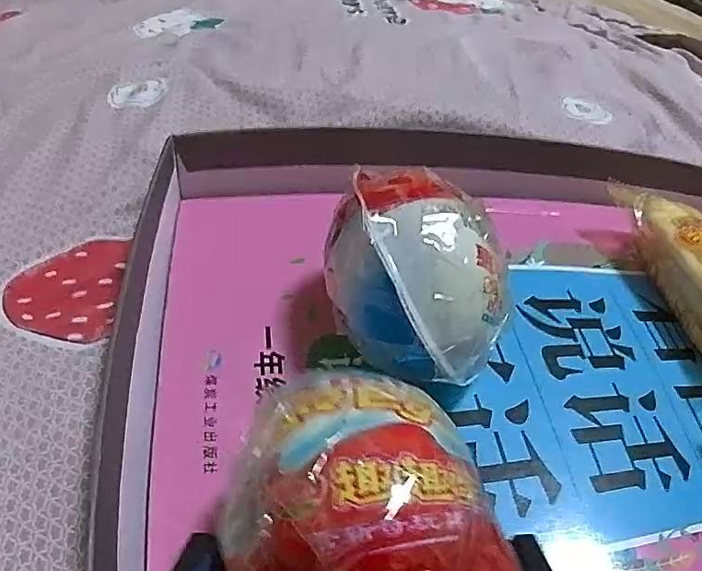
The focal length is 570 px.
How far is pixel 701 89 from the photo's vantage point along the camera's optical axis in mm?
463

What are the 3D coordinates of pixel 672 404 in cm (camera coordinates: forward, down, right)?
(17.1, 3.7, 11.2)

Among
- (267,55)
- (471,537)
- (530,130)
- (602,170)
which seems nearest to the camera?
(471,537)

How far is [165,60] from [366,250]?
266 millimetres

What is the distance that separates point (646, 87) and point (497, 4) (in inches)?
9.86

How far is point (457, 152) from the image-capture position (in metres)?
0.243

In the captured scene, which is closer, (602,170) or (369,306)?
(369,306)

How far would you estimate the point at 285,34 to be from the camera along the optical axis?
38.3 cm

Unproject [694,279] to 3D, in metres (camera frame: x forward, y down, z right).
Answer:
(0.188, -0.008, 0.129)

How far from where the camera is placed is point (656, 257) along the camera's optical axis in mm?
208

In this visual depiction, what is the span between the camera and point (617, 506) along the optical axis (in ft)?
0.462

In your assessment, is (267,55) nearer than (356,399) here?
No

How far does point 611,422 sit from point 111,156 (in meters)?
0.238

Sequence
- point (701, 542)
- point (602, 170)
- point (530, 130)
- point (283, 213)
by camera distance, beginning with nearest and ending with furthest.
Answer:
point (701, 542) → point (283, 213) → point (602, 170) → point (530, 130)

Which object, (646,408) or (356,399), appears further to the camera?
(646,408)

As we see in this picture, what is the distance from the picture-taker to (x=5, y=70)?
1.121ft

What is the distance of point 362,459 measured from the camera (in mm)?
89

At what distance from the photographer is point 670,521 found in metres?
0.138

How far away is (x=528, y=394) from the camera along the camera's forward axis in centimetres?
16.9

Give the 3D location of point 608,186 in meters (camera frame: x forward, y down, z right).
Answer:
(0.255, -0.052, 0.123)

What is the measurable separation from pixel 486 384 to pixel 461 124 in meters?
0.163

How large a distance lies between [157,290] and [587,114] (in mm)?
284

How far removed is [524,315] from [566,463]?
6.0 centimetres
